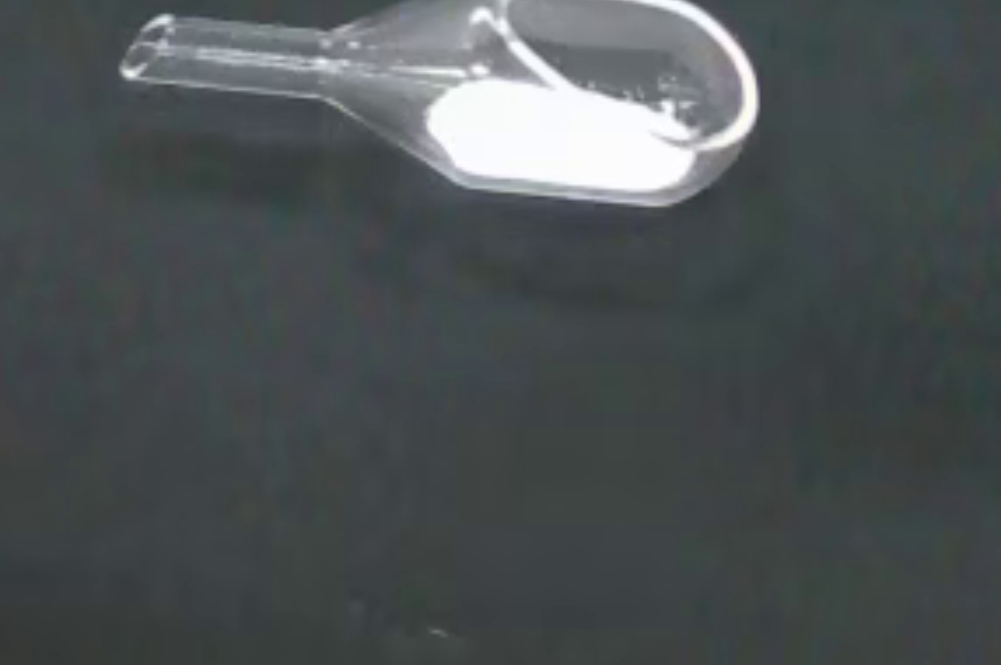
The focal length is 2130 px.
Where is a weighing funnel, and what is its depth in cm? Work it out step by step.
Pixel: (547, 85)
Endpoints: (129, 43), (756, 106)
Apparent size = sqrt((756 - 129)**2 + (106 - 43)**2) = 630 px
Real size ~ 10.9 cm
Distance = focal length * real size / apparent size = 2130 * 10.9 / 630 = 36.9 cm
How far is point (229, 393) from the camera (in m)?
0.345
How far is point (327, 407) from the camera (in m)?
0.343
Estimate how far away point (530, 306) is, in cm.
35.2
